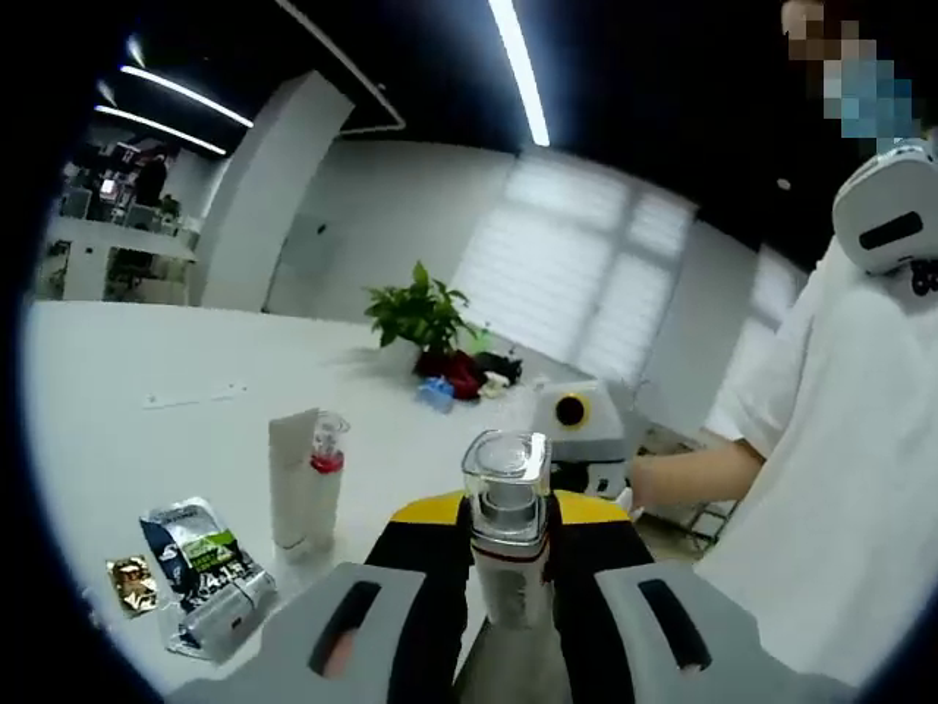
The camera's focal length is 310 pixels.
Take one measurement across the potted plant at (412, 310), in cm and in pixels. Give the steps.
Physical span ~ 34.1 cm
Edge pixels: (389, 286), (453, 353)
Span in pixels = sqrt((453 - 389)**2 + (353 - 286)**2) = 93 px
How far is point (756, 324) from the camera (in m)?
1.916
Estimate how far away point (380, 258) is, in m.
2.553
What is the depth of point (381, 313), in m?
0.998
